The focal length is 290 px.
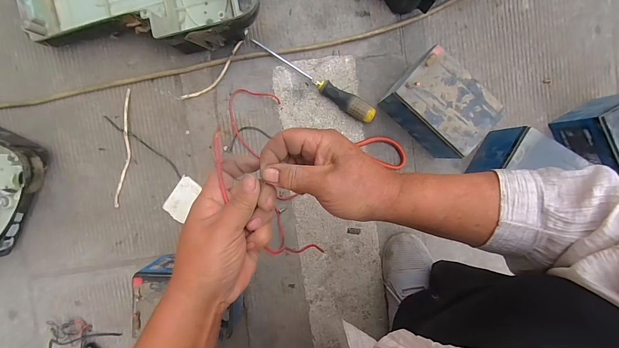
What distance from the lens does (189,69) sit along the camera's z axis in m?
0.52

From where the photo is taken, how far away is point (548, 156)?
0.45m

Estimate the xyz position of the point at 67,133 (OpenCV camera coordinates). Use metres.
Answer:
(-0.445, -0.075, 0.525)

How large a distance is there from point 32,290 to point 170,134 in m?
0.39

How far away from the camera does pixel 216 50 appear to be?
0.52m

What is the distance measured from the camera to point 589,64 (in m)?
0.54

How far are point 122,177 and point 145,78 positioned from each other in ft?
0.62

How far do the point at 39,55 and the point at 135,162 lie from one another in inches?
10.32

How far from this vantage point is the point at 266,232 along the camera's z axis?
0.863 ft

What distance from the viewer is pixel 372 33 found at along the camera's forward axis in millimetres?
519

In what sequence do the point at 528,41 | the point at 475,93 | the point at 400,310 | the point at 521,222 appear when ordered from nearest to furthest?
the point at 521,222
the point at 475,93
the point at 400,310
the point at 528,41

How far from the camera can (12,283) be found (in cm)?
53.6

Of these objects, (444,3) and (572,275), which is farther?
(444,3)

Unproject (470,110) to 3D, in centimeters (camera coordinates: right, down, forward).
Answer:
(24.6, -9.6, 43.7)

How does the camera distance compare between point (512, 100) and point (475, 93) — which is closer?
point (475, 93)

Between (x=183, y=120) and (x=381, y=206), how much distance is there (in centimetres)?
42.7

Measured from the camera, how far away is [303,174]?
0.785ft

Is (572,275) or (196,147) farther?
(196,147)

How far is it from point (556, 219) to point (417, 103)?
0.853 ft

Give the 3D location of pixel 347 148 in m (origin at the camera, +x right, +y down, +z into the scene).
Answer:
(0.032, -0.022, 0.243)

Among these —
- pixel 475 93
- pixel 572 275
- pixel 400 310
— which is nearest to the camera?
pixel 572 275

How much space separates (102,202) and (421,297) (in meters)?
0.59

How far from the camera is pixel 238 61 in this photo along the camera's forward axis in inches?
20.45
